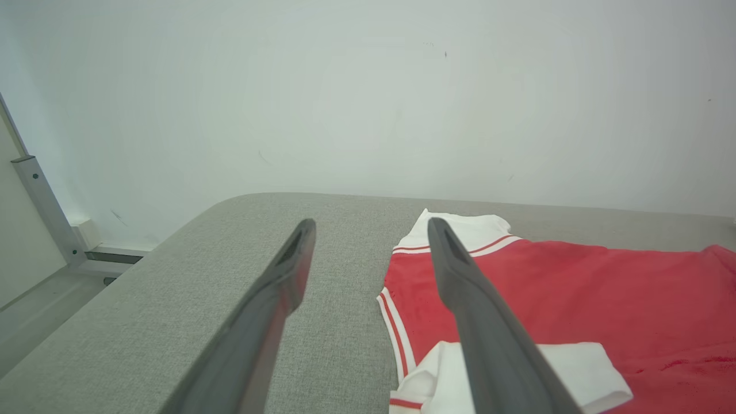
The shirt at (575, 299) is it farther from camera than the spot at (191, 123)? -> no
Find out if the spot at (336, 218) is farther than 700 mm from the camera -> no
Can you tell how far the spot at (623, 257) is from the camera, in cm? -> 33.6 cm
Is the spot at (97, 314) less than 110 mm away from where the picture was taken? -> no
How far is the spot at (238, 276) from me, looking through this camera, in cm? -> 31.0 cm
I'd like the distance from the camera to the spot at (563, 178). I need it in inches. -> 25.5 in
